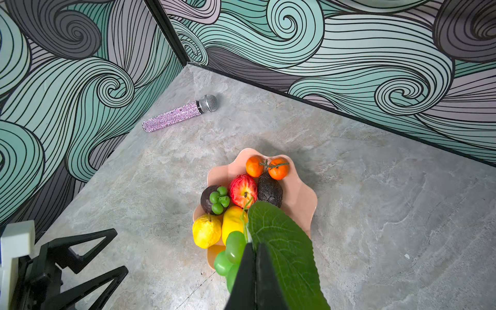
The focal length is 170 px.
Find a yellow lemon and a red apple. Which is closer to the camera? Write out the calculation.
Yellow lemon: at (207, 230), depth ≈ 32.0 cm
Red apple: at (243, 185), depth ≈ 36.6 cm
Compare the depths: 32.0 < 36.6
Answer: yellow lemon
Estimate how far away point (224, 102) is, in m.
0.570
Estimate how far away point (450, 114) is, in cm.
37.1
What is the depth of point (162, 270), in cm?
39.7
